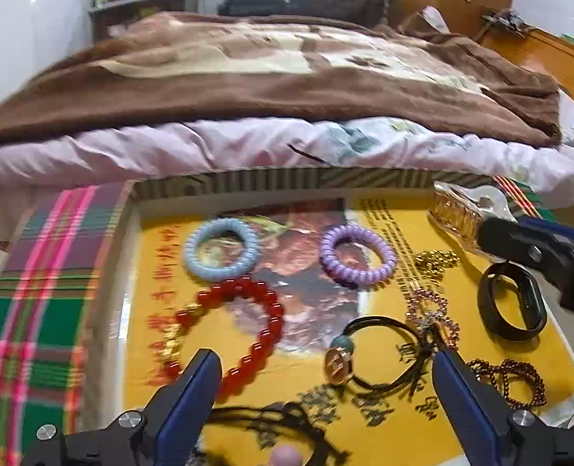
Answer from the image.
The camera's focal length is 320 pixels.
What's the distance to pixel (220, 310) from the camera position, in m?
~0.188 m
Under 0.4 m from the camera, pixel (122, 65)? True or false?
false
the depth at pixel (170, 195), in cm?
~24.2 cm
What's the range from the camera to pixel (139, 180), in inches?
~9.0 in
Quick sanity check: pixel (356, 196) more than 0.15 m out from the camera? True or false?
true
